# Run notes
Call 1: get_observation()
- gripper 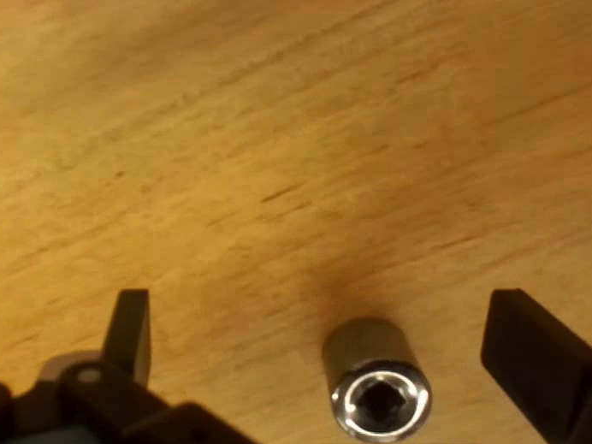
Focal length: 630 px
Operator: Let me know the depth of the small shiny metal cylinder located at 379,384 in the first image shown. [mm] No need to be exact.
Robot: 177 mm.
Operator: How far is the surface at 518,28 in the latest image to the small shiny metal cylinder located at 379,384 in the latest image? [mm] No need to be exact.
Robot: 102 mm.
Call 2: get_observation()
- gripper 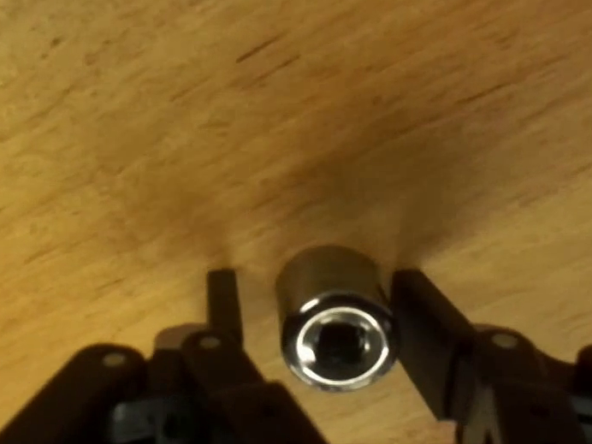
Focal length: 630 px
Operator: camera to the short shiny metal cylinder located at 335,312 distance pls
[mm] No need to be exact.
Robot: 149 mm.
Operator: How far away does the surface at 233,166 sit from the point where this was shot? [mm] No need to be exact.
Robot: 156 mm.
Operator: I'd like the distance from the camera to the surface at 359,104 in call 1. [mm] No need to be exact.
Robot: 179 mm.
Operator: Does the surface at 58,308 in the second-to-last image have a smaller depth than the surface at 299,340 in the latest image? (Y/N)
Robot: N.
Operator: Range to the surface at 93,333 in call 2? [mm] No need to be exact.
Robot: 170 mm.
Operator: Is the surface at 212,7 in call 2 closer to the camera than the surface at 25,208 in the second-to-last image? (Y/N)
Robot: Y.
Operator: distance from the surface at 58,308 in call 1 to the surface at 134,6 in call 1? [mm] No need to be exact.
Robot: 94 mm.
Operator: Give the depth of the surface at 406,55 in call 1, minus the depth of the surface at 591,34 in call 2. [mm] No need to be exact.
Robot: 26 mm.
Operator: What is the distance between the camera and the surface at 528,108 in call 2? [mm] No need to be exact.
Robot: 155 mm.
